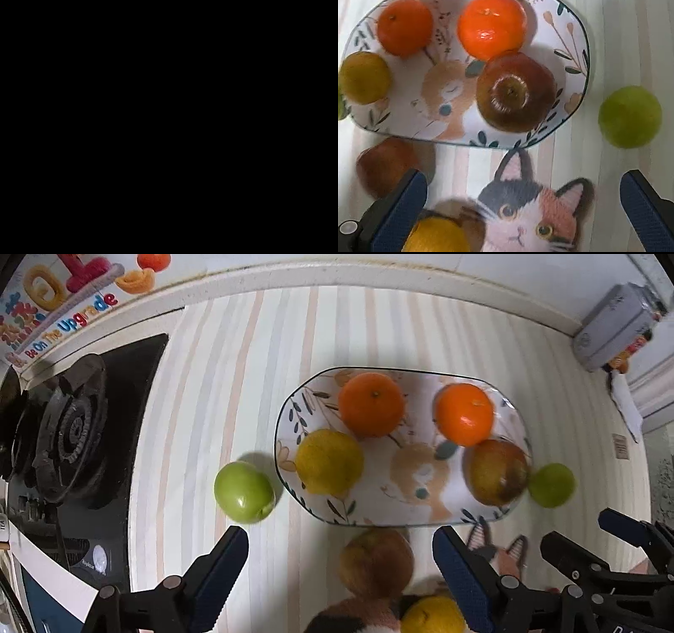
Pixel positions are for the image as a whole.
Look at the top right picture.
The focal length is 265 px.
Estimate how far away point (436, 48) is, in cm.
27.2
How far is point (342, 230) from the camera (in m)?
0.064
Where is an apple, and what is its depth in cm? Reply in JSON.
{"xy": [516, 92], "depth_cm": 19.1}
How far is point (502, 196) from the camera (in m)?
0.243
